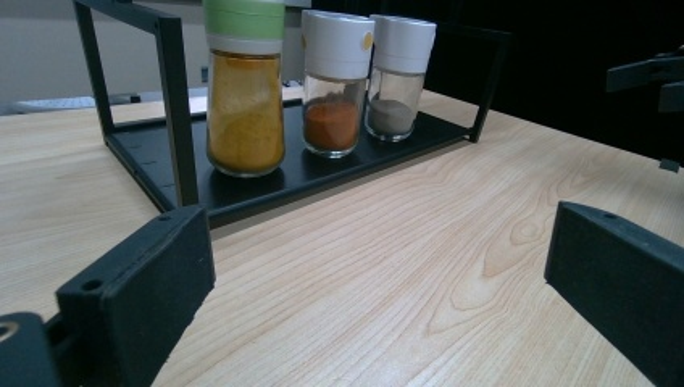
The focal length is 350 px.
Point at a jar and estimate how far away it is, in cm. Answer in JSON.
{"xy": [246, 23], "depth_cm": 24.7}
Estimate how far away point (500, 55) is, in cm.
42.9
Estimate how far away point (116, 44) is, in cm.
132.9
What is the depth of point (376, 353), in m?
0.191
